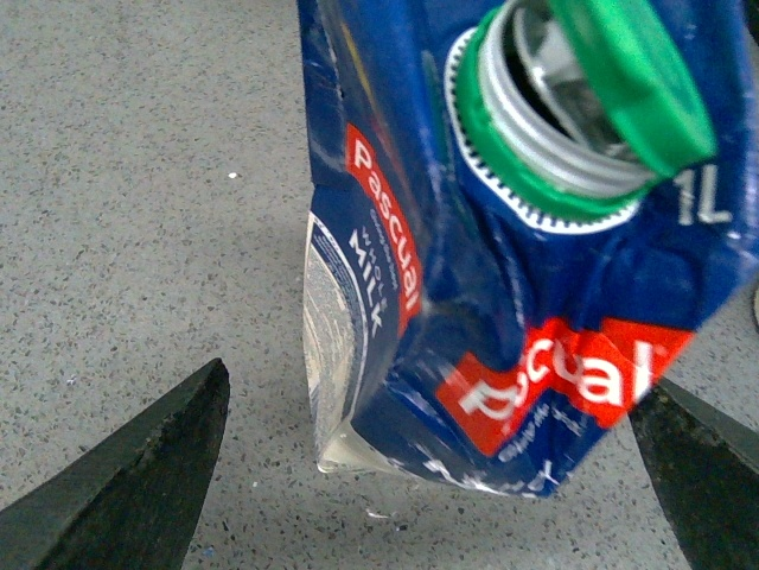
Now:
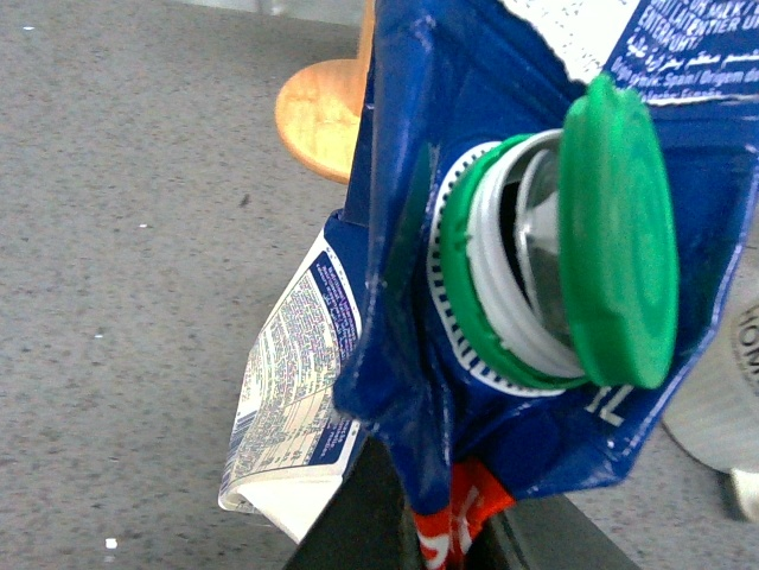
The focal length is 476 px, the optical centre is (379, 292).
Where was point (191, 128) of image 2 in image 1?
[263, 77]
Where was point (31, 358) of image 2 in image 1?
[151, 305]
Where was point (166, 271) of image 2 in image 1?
[262, 218]
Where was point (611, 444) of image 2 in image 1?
on the gripper
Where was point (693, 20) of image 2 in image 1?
out of view
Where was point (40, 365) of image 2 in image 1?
[161, 312]
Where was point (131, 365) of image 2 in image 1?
[244, 308]
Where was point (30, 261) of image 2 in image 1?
[133, 216]
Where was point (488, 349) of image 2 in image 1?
moved
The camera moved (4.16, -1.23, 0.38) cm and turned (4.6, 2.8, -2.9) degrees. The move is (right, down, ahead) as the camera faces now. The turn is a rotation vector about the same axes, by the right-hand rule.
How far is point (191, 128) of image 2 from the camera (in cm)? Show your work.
Match in image 1: (263, 77)
Lens distortion: small
With the camera's turn undone = (263, 77) rotated by (-4.6, -2.8, 2.9) degrees = (252, 113)
Parallax in x = 252 − 191 = 61 px
Pixels from centre = 252 − 379 = -127 px
Depth = (focal length × move right − pixels from centre × move ahead) / parallax = (476 × 4.16 − (-127) × 0.38) / 61 = (1980.16 − (-48.26)) / 61 = 2028.42 / 61 = 33.3 cm
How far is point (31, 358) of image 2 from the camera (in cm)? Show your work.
Match in image 1: (151, 305)
Lens distortion: small
With the camera's turn undone = (151, 305) rotated by (-4.6, -2.8, 2.9) degrees = (119, 332)
Parallax in x = 119 − 31 = 88 px
Pixels from centre = 119 − 379 = -260 px
Depth = (focal length × move right − pixels from centre × move ahead) / parallax = (476 × 4.16 − (-260) × 0.38) / 88 = (1980.16 − (-98.8)) / 88 = 2078.96 / 88 = 23.6 cm
